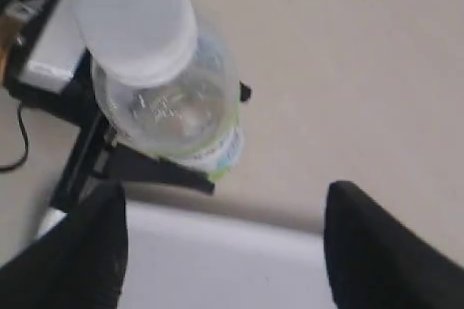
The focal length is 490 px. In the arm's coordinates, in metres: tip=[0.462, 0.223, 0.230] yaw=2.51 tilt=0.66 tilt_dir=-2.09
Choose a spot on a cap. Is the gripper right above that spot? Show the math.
Cap: pixel (135, 22)
Spot straight below the gripper: (245, 228)
Gap right in the image: about -0.032 m
Gap up in the image: about 0.062 m
Image right, in the arm's axes = (cos(yaw), sin(yaw)) = (cos(2.51), sin(2.51)) = (-0.807, 0.590)
Image up, in the arm's axes = (-sin(yaw), cos(yaw)) = (-0.590, -0.807)
Move = gap right * image right + gap up * image up = -0.032 * (-0.807, 0.590) + 0.062 * (-0.590, -0.807) = (-0.011, -0.069) m
Target = tip + move = (0.462, 0.223) + (-0.011, -0.069) = (0.451, 0.154) m
Distance to move = sqrt((-0.011)^2 + (-0.069)^2) = 0.070 m
Lined up (within 0.02 m)? 0.070 >= 0.02, so no
